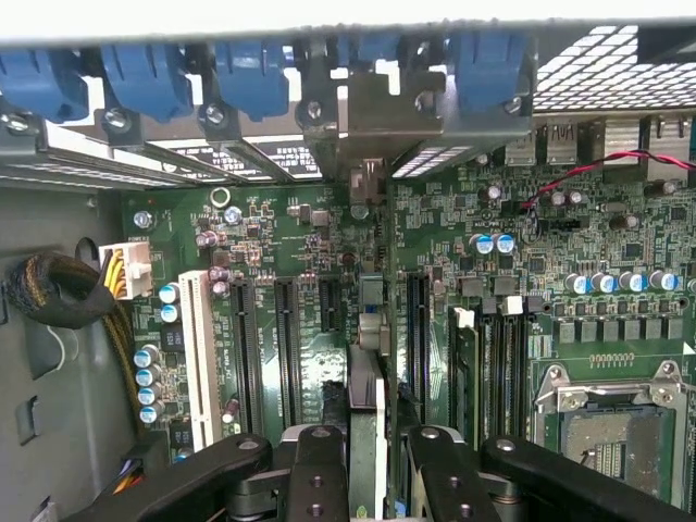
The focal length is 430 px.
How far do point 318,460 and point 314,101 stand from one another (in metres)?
0.075

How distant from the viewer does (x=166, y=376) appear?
0.204 meters

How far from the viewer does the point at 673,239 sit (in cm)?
20.2

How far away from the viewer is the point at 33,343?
14.9 cm

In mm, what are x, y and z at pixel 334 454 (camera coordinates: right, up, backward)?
(-3, -42, -95)

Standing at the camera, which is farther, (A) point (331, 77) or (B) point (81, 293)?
(B) point (81, 293)

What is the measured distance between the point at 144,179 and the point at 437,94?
0.387ft

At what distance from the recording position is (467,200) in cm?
19.8

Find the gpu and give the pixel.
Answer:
(368, 326)

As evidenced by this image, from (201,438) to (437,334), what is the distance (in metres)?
0.120

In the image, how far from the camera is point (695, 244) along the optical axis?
20.2 cm

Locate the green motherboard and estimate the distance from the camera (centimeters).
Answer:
[282, 234], 19.9 centimeters

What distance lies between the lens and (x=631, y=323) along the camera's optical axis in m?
0.203

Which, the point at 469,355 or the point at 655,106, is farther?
the point at 469,355

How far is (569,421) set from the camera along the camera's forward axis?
0.685 feet

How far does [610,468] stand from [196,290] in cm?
22.0

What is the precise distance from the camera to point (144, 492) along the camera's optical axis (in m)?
0.080

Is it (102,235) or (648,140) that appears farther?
(102,235)

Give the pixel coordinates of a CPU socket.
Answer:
[609, 435]

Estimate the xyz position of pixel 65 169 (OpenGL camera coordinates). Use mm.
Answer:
(-77, 26, -115)
